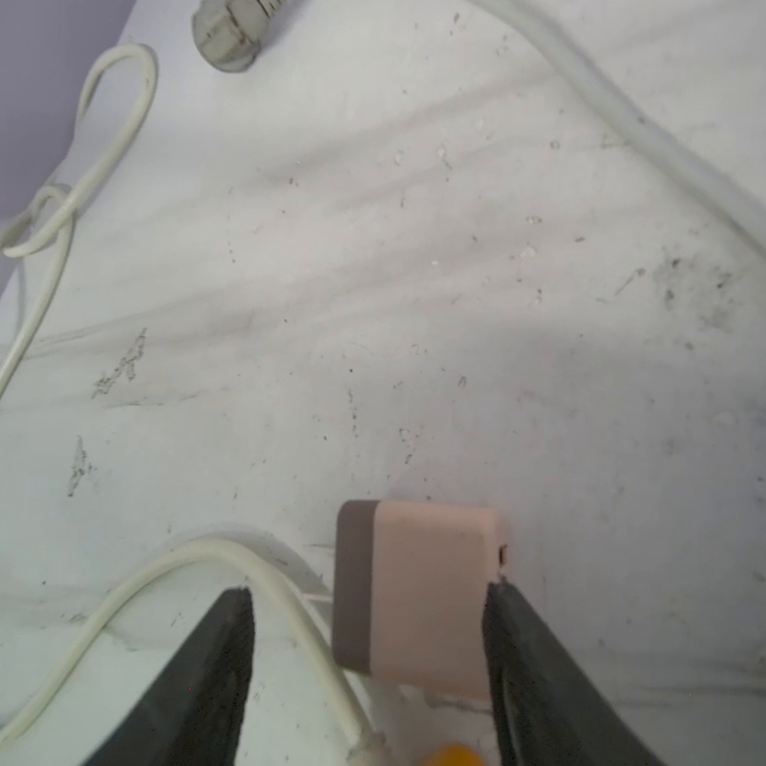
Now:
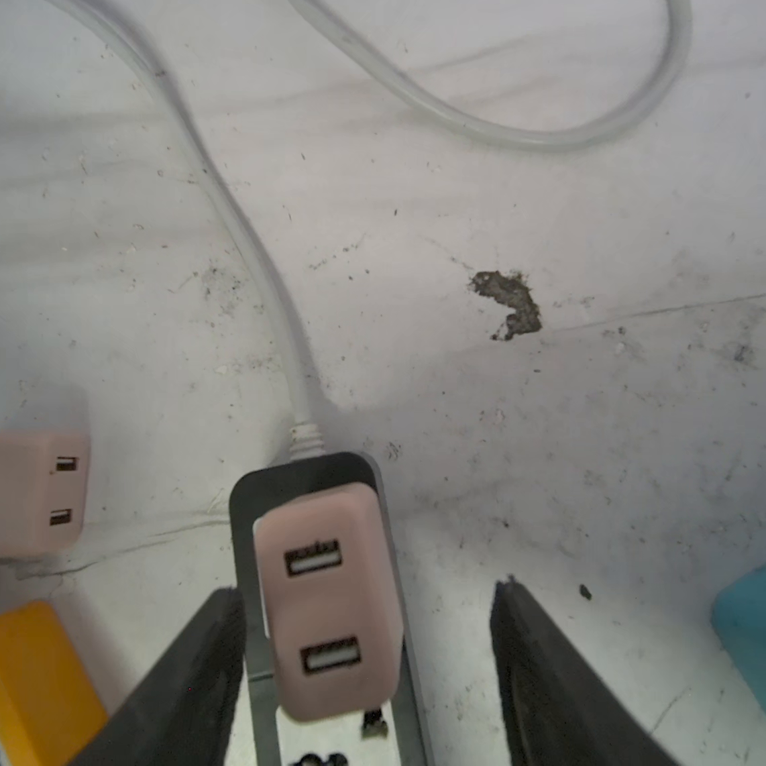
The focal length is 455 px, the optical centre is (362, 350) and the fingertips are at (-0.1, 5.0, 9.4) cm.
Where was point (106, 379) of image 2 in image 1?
[519, 430]
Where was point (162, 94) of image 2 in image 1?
[553, 39]
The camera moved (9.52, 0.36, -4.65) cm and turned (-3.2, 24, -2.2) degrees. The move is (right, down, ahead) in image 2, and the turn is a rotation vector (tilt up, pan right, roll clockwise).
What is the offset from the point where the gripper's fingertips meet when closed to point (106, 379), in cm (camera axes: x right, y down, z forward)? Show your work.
Same point in image 1: (519, 430)
Lens distortion: small
With the camera's turn undone = (519, 430) rotated by (3.2, -24, 2.2) degrees = (320, 402)
Disparity in x = 320 - 106 = 214 px
Pixels from centre = 320 - 362 = -42 px
Depth = (focal length * move right - pixels from centre * move ahead) / disparity = (455 * 9.52 - (-42) * (-4.65)) / 214 = (4331.6 - 195.3) / 214 = 4136.3 / 214 = 19.3 cm
Right of the camera = (x - centre x) * depth / focal length = (106 - 362) * 19.3 / 455 = -10.9 cm
Down from the camera = (y - centre y) * depth / focal length = (379 - 350) * 19.3 / 455 = 1.2 cm
From the fingertips = (right, down, depth) - fingertips = (-10.9, 1.2, 19.3) - (-0.1, 5.0, 9.4) = (-10.8, -3.8, 9.9) cm
Between the fingers? no
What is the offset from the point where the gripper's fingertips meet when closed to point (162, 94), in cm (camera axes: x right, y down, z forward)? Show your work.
Same point in image 1: (553, 39)
Lens distortion: small
With the camera's turn undone = (553, 39) rotated by (3.2, -24, 2.2) degrees = (367, 33)
Disparity in x = 367 - 162 = 205 px
Pixels from centre = 367 - 362 = 5 px
Depth = (focal length * move right - pixels from centre * move ahead) / disparity = (455 * 9.52 - 5 * (-4.65)) / 205 = (4331.6 - (-23.25)) / 205 = 4354.85 / 205 = 21.2 cm
Right of the camera: about -9.3 cm
Down from the camera: about -11.2 cm
From the fingertips = (right, down, depth) - fingertips = (-9.3, -11.2, 21.2) - (-0.1, 5.0, 9.4) = (-9.2, -16.2, 11.8) cm
Between the fingers? no
